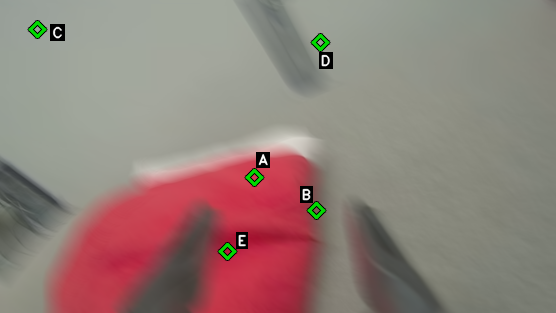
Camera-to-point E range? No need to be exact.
Around 17cm

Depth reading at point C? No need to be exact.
Around 72cm

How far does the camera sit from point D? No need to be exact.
Around 65cm

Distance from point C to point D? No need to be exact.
Around 60cm

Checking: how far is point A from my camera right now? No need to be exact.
Around 20cm

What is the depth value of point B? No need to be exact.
Around 21cm

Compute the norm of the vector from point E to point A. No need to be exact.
Around 5cm

